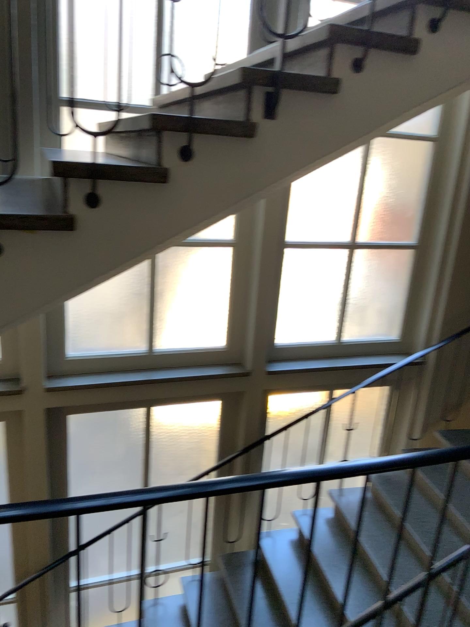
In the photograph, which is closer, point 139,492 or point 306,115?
point 139,492

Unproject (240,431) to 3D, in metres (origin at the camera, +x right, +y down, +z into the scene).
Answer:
(0.05, 1.02, 4.28)

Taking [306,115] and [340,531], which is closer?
[306,115]

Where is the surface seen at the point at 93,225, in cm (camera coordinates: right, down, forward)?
(-45, -26, 167)

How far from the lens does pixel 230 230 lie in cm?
394

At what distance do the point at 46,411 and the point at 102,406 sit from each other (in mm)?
395

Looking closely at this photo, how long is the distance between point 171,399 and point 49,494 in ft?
3.92

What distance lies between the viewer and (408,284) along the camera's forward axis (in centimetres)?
453

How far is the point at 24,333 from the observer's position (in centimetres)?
352

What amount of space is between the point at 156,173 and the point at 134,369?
2521 mm

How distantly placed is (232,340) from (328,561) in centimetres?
178

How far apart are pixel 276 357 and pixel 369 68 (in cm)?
276

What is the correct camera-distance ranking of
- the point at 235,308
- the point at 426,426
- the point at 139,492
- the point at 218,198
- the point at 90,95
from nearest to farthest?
the point at 139,492 → the point at 218,198 → the point at 90,95 → the point at 235,308 → the point at 426,426

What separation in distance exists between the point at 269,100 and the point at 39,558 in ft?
12.6

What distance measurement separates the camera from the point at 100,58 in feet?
10.7

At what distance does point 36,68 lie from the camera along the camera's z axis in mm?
3127

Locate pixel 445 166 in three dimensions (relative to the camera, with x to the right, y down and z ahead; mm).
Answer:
(1734, -1148, 4273)

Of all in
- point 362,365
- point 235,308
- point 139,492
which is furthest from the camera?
point 362,365

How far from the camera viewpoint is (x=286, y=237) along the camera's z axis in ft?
13.1

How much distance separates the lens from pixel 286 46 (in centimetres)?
166

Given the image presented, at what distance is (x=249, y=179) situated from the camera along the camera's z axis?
180 cm

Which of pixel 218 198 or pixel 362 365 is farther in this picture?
pixel 362 365

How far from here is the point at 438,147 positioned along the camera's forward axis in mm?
4242
